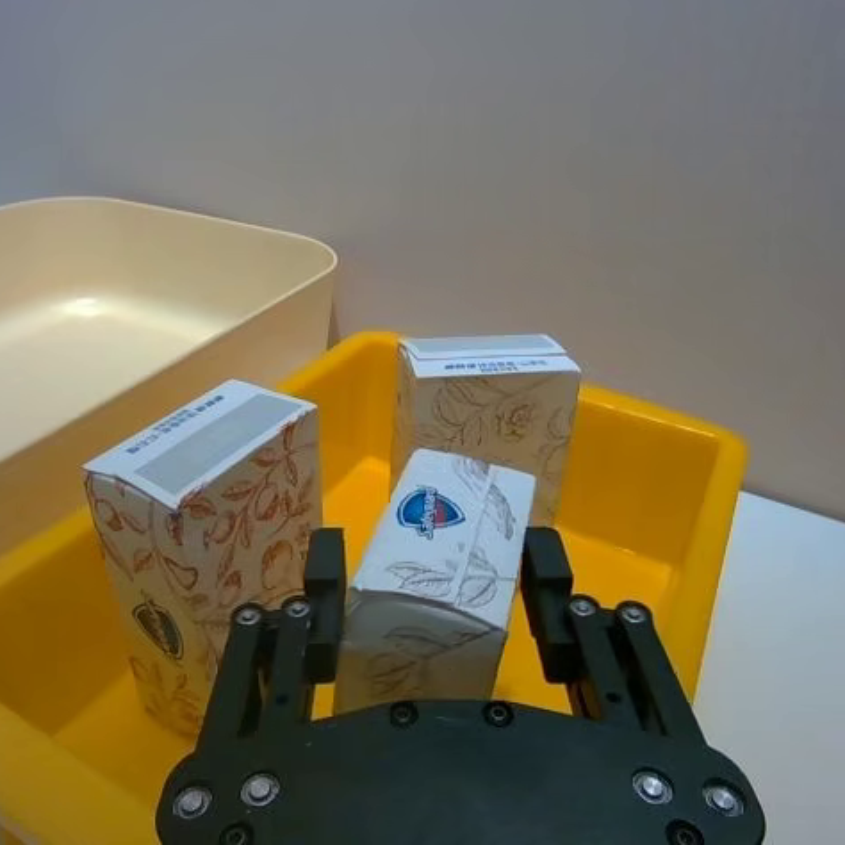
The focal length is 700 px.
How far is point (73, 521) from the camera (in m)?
0.21
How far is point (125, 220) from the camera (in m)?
0.49
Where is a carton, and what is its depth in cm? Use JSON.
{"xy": [435, 582], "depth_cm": 15.1}
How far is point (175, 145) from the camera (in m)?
0.47
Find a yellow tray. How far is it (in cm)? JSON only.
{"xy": [8, 671], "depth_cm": 19.5}
